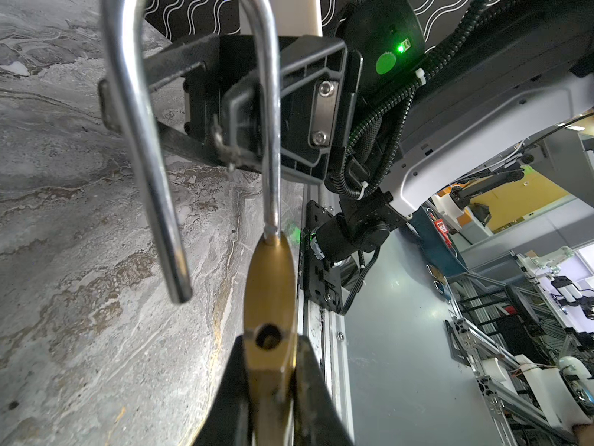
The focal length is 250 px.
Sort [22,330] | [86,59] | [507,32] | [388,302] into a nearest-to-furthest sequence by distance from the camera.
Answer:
[22,330]
[507,32]
[86,59]
[388,302]

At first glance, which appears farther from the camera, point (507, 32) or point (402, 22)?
point (507, 32)

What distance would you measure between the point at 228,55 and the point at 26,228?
8.08 inches

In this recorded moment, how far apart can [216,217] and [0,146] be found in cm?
20.6

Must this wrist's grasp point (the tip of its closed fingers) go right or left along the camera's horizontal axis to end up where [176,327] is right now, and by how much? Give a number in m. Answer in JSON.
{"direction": "left", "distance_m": 0.102}

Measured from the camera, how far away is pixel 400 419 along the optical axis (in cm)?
36.8

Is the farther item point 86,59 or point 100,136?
point 86,59

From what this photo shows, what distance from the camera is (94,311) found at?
18.8 centimetres

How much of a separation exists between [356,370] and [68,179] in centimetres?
39.7

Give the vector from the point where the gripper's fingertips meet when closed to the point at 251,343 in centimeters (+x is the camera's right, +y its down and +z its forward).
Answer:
(-0.3, -1.7, -3.2)

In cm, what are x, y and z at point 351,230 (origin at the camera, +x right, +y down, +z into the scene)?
(7.6, 0.8, 36.4)

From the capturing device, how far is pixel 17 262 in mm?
168

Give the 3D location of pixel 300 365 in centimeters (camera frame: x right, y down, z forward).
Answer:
(0.1, 3.6, 7.1)

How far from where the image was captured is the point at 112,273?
0.21 m

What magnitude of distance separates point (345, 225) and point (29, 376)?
0.35 metres

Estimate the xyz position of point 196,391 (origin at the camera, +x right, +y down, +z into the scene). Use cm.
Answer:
(-8.7, 13.3, 21.2)

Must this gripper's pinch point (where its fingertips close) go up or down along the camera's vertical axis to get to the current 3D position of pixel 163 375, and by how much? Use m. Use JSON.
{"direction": "down", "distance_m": 0.070}

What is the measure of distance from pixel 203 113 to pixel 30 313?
0.593 ft

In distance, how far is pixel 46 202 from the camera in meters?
0.20

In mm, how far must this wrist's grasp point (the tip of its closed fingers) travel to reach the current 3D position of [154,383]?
160

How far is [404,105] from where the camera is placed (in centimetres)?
20.9

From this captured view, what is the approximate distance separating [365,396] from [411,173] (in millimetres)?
271

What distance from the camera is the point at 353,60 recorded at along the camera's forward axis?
0.422 ft

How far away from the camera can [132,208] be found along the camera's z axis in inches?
9.75

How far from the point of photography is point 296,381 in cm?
6.7

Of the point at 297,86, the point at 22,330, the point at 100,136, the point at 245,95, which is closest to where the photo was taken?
the point at 245,95

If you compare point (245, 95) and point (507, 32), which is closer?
point (245, 95)
